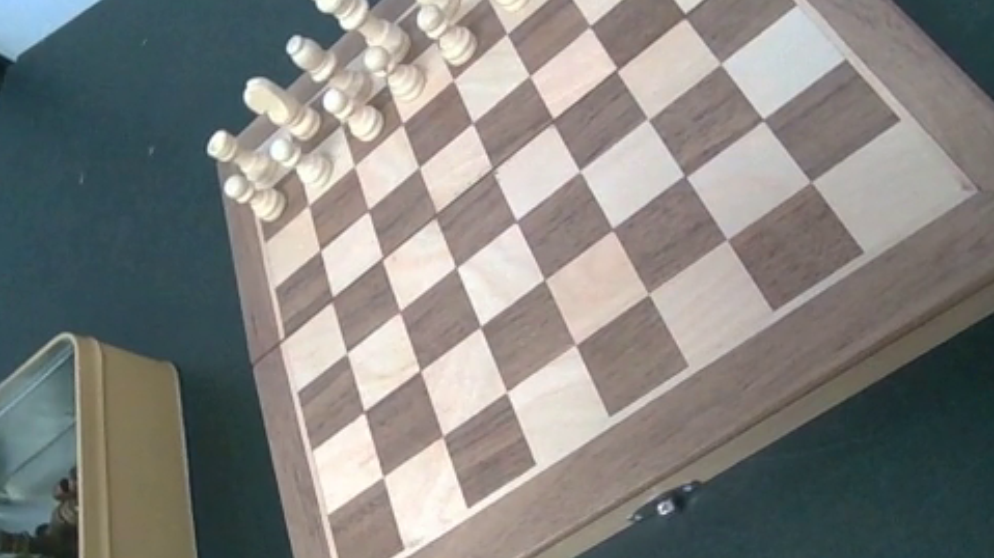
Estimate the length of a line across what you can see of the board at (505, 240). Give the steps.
Actual size ≈ 28.8 cm
Endpoints: (257, 387), (895, 12)
Size in the image = √((895 − 257)² + (387 − 12)²) = 740 px
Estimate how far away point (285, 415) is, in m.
0.35
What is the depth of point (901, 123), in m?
0.24
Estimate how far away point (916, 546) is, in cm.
22.5
